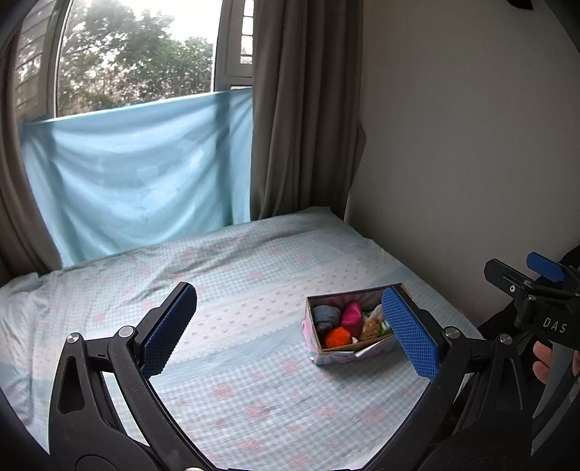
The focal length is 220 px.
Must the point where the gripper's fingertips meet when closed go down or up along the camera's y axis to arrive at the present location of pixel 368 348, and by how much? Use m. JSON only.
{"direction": "down", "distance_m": 0.277}

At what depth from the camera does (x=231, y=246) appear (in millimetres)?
902

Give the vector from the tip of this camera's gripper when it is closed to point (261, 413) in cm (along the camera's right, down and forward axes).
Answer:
(-7.1, 42.0, 26.0)

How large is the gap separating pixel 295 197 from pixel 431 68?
949 millimetres

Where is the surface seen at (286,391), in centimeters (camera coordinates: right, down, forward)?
(-1.1, 42.5, 45.3)

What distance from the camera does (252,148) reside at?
99.1 centimetres

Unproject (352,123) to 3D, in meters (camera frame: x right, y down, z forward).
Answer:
(0.327, -0.542, 1.068)

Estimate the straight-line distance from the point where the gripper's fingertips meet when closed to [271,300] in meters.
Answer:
0.644

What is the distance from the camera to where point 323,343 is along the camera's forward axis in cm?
56.6

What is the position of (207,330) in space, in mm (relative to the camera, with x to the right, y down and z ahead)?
(-254, 319, 591)

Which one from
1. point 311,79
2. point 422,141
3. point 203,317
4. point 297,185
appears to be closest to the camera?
point 203,317

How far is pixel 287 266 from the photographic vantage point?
0.877m

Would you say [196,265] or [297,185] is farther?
[297,185]

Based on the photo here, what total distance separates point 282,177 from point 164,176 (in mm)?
579

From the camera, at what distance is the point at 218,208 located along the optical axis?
3.782 feet

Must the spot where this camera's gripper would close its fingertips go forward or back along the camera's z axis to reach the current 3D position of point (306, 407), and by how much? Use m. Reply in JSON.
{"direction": "forward", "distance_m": 0.284}

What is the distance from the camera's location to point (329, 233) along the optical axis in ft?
3.559

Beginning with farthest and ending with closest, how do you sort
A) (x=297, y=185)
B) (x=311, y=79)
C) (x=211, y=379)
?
(x=297, y=185), (x=311, y=79), (x=211, y=379)

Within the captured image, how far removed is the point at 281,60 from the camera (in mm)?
766

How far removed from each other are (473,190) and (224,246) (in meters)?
1.019

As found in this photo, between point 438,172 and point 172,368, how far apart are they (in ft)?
3.751

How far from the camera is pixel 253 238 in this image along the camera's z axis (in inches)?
37.61

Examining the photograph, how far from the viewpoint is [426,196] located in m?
0.826

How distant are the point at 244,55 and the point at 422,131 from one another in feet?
2.998

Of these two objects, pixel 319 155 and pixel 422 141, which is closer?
pixel 422 141

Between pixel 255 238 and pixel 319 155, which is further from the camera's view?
pixel 319 155

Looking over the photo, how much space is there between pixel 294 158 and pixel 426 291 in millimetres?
870
